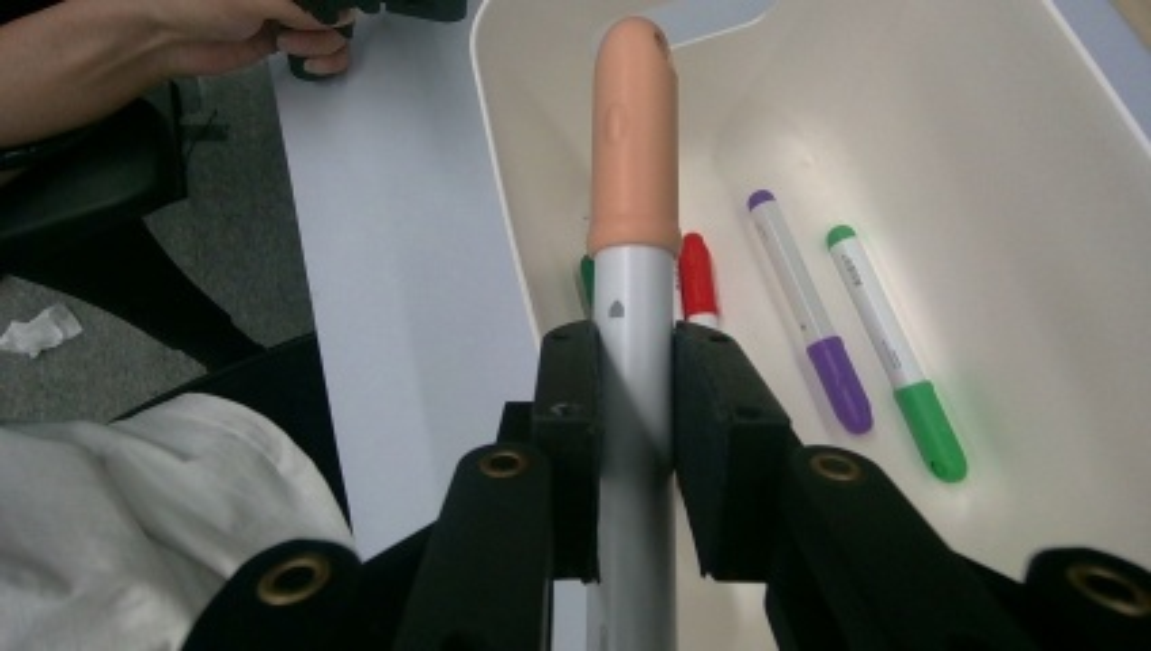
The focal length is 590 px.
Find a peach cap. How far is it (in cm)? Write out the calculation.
Location: (631, 134)
Endpoints: (593, 135), (678, 134)
Apparent size = sqrt((678 - 593)**2 + (135 - 134)**2) = 85 px
Real size ~ 1.5 cm
Depth = focal length * real size / apparent size = 590 * 1.5 / 85 = 10.4 cm
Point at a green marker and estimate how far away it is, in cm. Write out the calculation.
Location: (897, 353)
Endpoints: (830, 229), (957, 482)
Apparent size = sqrt((957 - 830)**2 + (482 - 229)**2) = 283 px
Real size ~ 13.4 cm
Depth = focal length * real size / apparent size = 590 * 13.4 / 283 = 27.9 cm
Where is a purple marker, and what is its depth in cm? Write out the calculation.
Location: (810, 313)
Endpoints: (754, 192), (862, 430)
Apparent size = sqrt((862 - 754)**2 + (430 - 192)**2) = 261 px
Real size ~ 13.2 cm
Depth = focal length * real size / apparent size = 590 * 13.2 / 261 = 29.8 cm
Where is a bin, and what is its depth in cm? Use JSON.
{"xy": [951, 123], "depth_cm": 24.5}
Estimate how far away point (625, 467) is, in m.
0.09
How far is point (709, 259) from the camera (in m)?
0.31
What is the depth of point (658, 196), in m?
0.10
